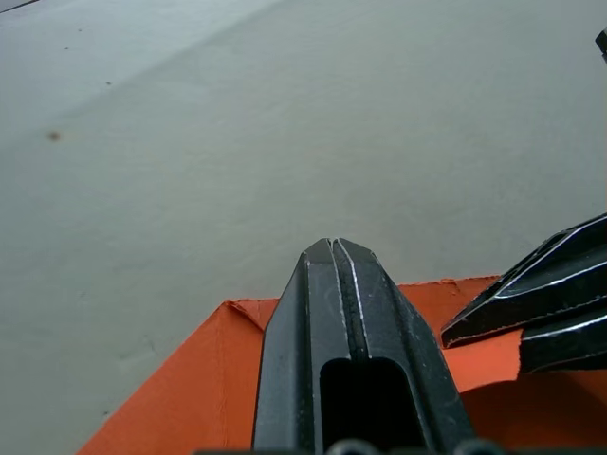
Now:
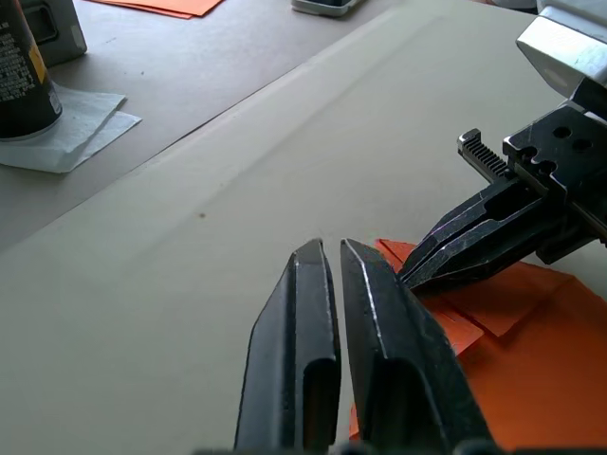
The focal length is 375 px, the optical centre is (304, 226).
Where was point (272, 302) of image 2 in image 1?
on the gripper
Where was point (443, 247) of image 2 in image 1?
moved
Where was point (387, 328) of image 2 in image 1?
on the gripper
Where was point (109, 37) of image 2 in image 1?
out of view
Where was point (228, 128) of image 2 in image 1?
out of view
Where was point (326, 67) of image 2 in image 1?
out of view
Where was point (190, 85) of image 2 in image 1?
out of view
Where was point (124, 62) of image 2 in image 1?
out of view
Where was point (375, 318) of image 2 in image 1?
on the gripper
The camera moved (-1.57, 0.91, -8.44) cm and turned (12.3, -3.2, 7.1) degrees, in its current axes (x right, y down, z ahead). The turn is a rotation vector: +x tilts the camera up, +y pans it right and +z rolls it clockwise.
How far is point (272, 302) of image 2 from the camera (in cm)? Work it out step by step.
In image 1: it moves with the camera, so can't triangulate
Depth ≈ 7.3 cm
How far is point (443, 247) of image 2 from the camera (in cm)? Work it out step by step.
In image 1: it moved, so can't triangulate
Depth ≈ 15.6 cm
